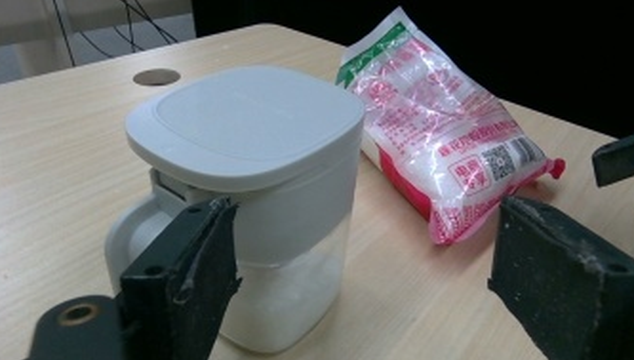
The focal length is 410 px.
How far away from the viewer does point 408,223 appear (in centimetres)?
28.8

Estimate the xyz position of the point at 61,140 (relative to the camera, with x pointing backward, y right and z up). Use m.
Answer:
(-0.349, -0.210, 0.033)

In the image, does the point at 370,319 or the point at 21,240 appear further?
the point at 21,240

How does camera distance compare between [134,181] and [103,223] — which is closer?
[103,223]

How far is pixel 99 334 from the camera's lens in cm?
6.1

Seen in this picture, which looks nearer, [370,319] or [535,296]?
[535,296]

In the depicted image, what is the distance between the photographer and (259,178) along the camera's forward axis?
0.445ft

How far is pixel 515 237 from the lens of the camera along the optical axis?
0.089m

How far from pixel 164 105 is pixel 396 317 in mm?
159

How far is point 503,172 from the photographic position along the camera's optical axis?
277 mm

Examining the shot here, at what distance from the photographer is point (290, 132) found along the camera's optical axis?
15.5cm

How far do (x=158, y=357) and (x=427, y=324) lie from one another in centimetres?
18.1

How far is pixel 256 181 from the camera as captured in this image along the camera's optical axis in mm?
136

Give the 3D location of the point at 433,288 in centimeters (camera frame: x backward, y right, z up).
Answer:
(-24.2, 6.9, -6.5)

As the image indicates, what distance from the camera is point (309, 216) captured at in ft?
0.511

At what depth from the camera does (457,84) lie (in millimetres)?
339

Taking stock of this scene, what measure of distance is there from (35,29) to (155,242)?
174.7cm

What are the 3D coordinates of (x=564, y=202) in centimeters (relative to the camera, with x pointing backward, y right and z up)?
(-31.8, 19.6, -1.8)

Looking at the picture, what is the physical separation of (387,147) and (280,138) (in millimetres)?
163

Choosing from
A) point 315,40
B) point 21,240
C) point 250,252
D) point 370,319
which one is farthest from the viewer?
point 315,40

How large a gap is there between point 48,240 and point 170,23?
1.729 meters

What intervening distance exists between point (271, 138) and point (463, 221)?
6.36 inches

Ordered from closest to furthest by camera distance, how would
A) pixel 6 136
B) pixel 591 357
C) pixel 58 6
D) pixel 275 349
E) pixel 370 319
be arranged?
pixel 591 357
pixel 275 349
pixel 370 319
pixel 6 136
pixel 58 6
